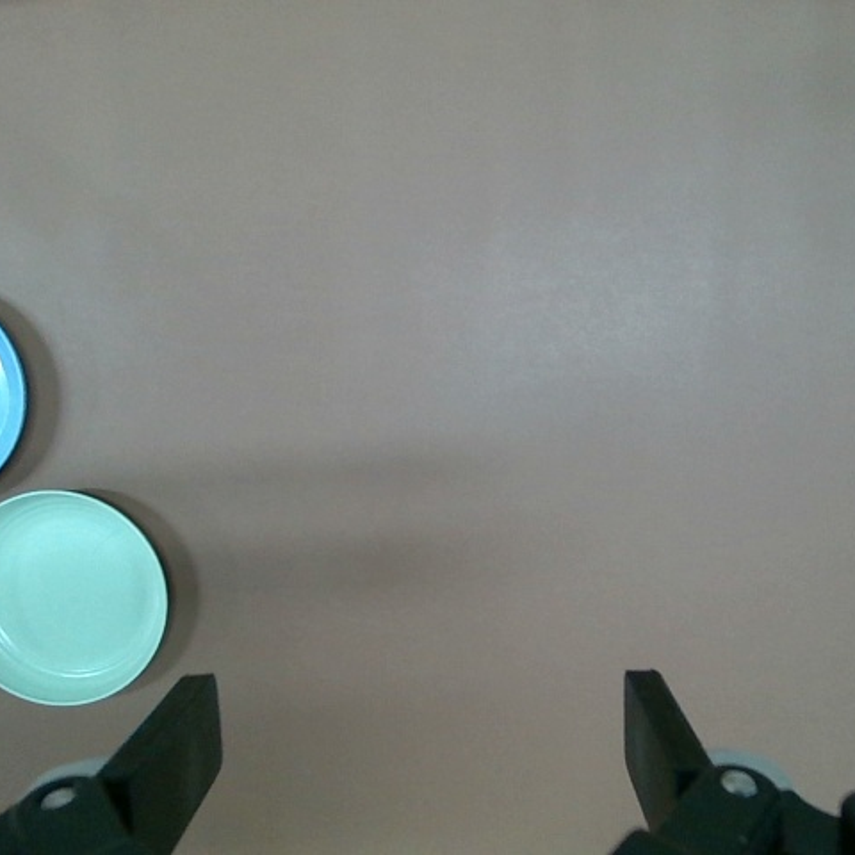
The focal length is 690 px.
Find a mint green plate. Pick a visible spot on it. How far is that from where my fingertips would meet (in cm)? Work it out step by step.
Where the fingertips would meet: at (423, 681), depth ≈ 16.4 cm
Mint green plate: at (56, 588), depth ≈ 62.9 cm
Ahead = object depth − fingertip depth = 62.9 − 16.4 = 46.5 cm
Right of the fingertips ≈ -36.9 cm
Down from the fingertips ≈ 8.6 cm
Distance = √(ahead² + right² + down²) = √(46.5² + (-36.9)² + 8.6²) = 60.0 cm
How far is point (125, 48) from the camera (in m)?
0.593
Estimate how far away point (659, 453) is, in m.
0.617
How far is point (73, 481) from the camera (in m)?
0.630
